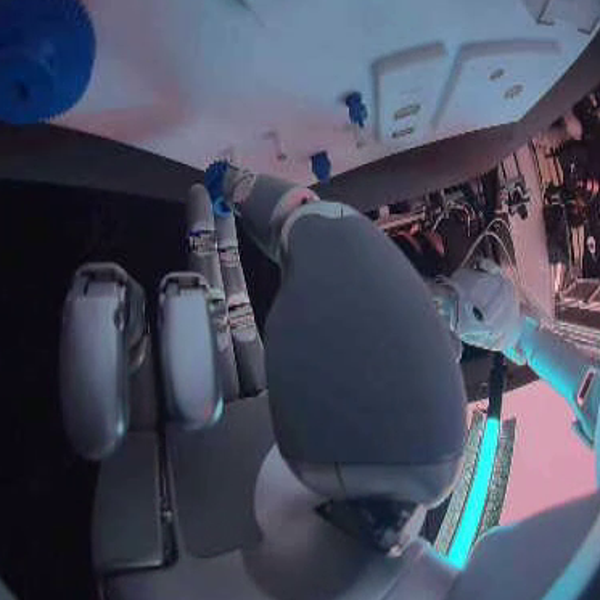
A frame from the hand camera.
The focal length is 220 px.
Please tell me the depth of the spot at pixel (269, 105) as seen from the camera.
(A) 0.496 metres (B) 0.123 metres (C) 0.247 metres
B
What's the depth of the spot at pixel (113, 98) in this frame?
(A) 0.046 metres (B) 0.023 metres (C) 0.032 metres (D) 0.066 metres
D
Is the spot at pixel (195, 121) or is the spot at pixel (283, 164) the farther one from the camera?
(A) the spot at pixel (195, 121) (B) the spot at pixel (283, 164)
B
From the camera's point of view, which is nearer: the spot at pixel (388, 127) or the spot at pixel (108, 98)?
(A) the spot at pixel (108, 98) (B) the spot at pixel (388, 127)
A
The spot at pixel (436, 76) — depth?
(A) 0.106 metres (B) 0.034 metres (C) 0.060 metres (D) 0.019 metres
A
how far apart the spot at pixel (108, 98) and the spot at pixel (195, 121)
(A) 0.013 metres (B) 0.027 metres (C) 0.060 metres
C
